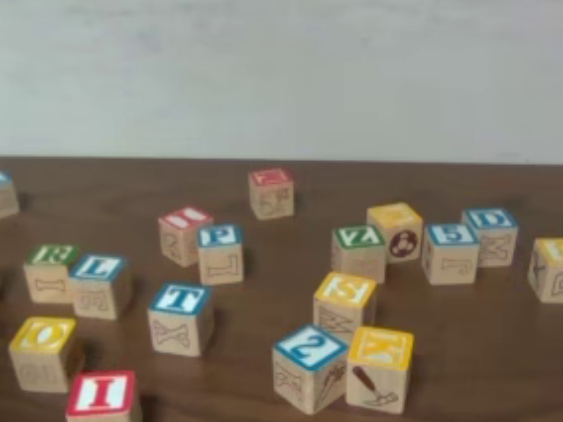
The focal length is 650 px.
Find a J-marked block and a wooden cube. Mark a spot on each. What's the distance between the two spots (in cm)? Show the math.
J-marked block: pixel (310, 355), depth ≈ 32.3 cm
Wooden cube: pixel (102, 415), depth ≈ 29.6 cm
Difference in the image plane ≈ 10.1 cm
Depth difference = 32.3 - 29.6 = 2.7 cm
Total distance = √(difference in the image plane² + depth difference²) = √(10.1² + 2.7²) = 10.5 cm
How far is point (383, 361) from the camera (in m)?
0.32
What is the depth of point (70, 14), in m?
0.58
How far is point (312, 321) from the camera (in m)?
0.40
